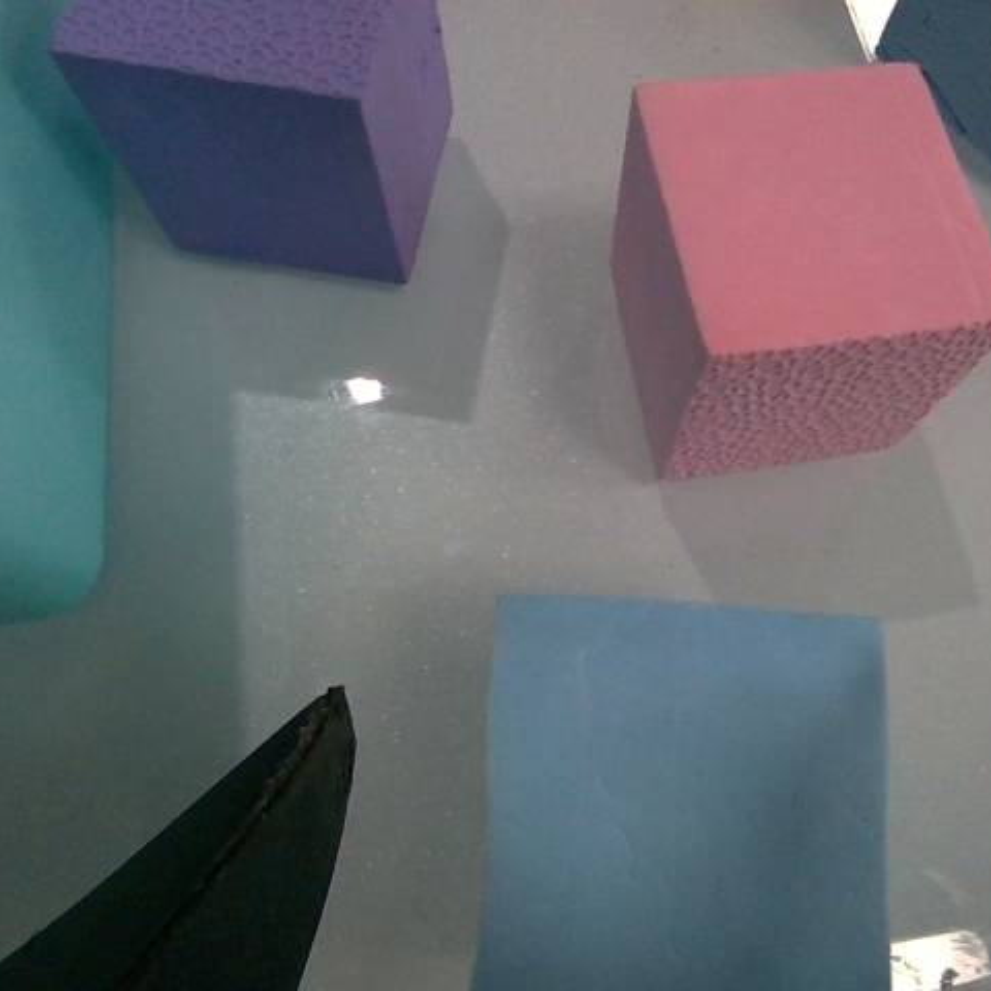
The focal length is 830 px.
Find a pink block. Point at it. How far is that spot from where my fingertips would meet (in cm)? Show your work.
Where the fingertips would meet: at (663, 680), depth: about 10.2 cm
Pink block: at (810, 248), depth: about 14.4 cm
Ahead = object depth - fingertip depth = 14.4 - 10.2 = 4.2 cm
Right of the fingertips: about 2.9 cm
Down from the fingertips: about -6.7 cm
Total distance = sqrt(ahead^2 + right^2 + down^2) = sqrt(4.2^2 + 2.9^2 + (-6.7)^2) = 8.4 cm
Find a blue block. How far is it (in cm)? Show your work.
Pixel: (684, 795)
Edges: (488, 792), (886, 792)
Size in pixels = 886 - 488 = 398 px
Physical size: about 5.4 cm
Depth = focal length * physical size / size in pixels = 830 * 5.4 / 398 = 11.3 cm
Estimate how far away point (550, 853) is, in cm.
10.7
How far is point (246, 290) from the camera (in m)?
0.206
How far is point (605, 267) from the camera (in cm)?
21.6
